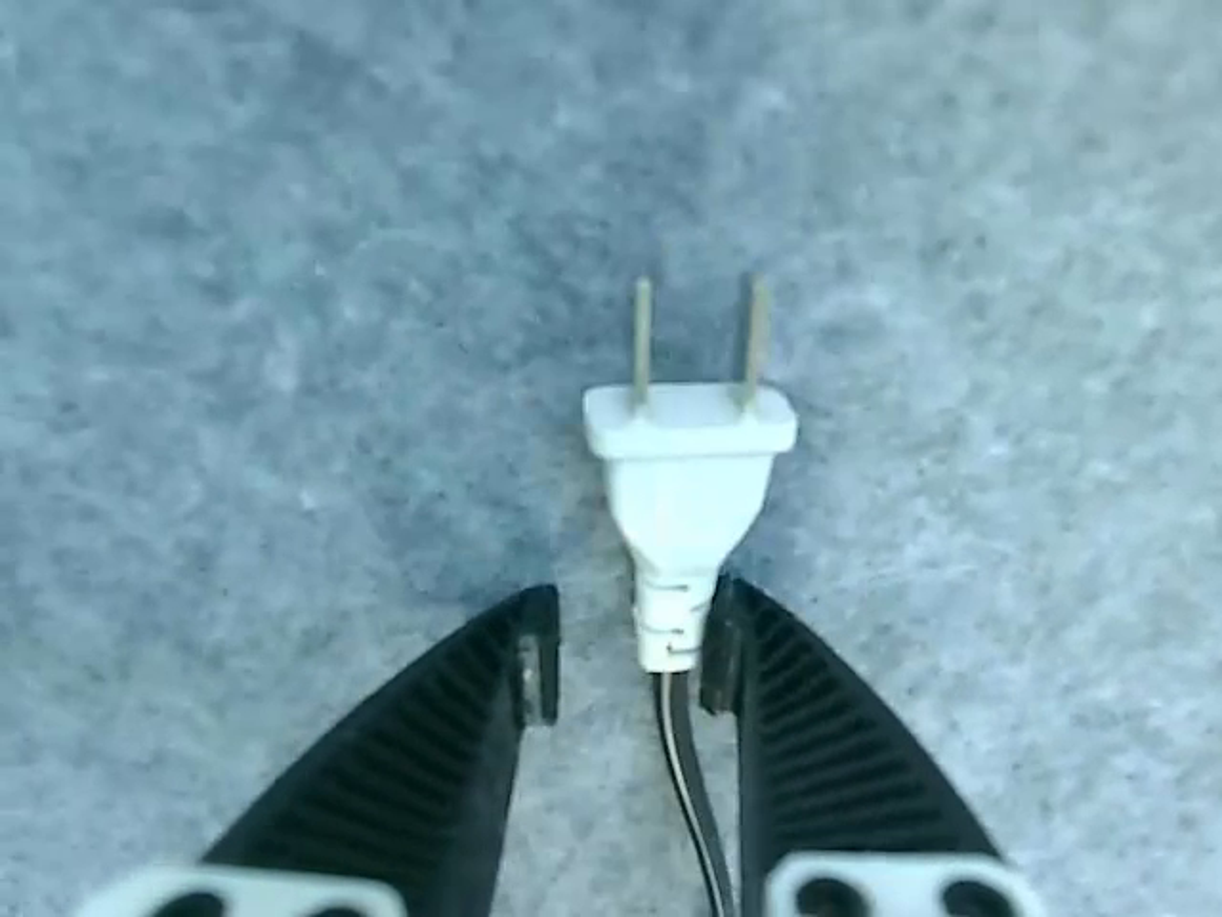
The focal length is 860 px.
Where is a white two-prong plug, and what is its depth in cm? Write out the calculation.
Pixel: (684, 449)
Edge pixels: (607, 488), (793, 444)
Size in pixels = √((793 - 607)² + (488 - 444)²) = 191 px
True size ≈ 2.1 cm
Distance = focal length × true size / size in pixels = 860 × 2.1 / 191 = 9.5 cm
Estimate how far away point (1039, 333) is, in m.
0.10
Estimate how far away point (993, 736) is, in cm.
12.3
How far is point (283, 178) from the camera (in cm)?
9.4
